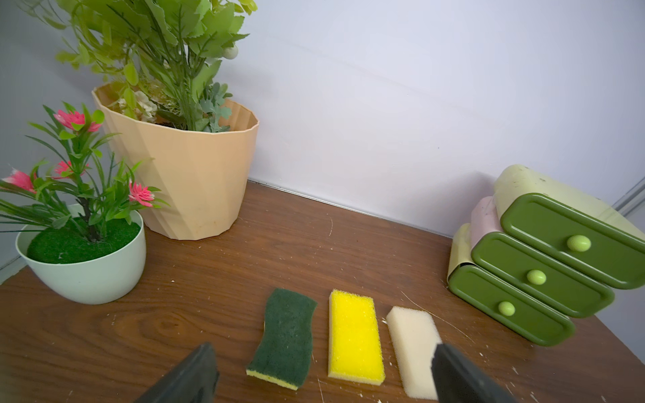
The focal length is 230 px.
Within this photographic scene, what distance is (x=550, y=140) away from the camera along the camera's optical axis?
518 millimetres

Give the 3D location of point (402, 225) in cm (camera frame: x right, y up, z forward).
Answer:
(21.7, -2.1, 60.9)

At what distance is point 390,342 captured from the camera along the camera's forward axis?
0.340 meters

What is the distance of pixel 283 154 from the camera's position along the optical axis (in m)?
0.564

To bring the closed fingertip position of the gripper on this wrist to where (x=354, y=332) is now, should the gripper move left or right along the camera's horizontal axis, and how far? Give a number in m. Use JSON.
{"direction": "right", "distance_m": 0.044}

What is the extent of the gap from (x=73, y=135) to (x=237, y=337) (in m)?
0.253

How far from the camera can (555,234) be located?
34.9 centimetres

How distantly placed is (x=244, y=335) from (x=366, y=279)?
0.753ft

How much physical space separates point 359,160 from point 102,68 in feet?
1.515

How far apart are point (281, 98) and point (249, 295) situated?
387 mm

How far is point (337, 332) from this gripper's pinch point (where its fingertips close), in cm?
23.3

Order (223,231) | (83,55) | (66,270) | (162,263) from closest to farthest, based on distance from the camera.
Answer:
(66,270) → (83,55) → (162,263) → (223,231)

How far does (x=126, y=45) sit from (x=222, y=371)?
1.180 ft

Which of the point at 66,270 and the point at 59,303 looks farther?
the point at 59,303

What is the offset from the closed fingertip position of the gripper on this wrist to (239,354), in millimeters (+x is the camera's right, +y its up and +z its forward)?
(-100, -103, 177)

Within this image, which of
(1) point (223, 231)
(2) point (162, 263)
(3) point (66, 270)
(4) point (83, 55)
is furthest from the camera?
(1) point (223, 231)

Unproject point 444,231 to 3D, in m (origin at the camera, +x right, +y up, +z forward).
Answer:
(0.358, -0.039, 0.663)

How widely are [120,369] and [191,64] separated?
1.074 feet

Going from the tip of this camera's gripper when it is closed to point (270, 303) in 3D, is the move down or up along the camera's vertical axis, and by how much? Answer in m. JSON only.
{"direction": "down", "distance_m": 0.059}

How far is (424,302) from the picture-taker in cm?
41.9

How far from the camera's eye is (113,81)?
270 millimetres

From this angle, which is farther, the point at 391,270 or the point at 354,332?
the point at 391,270

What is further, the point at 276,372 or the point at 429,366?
the point at 429,366

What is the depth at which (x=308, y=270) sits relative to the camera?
400 millimetres

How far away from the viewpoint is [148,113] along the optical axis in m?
0.286

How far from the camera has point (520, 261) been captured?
391mm

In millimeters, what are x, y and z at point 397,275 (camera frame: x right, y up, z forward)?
(152, -109, 455)
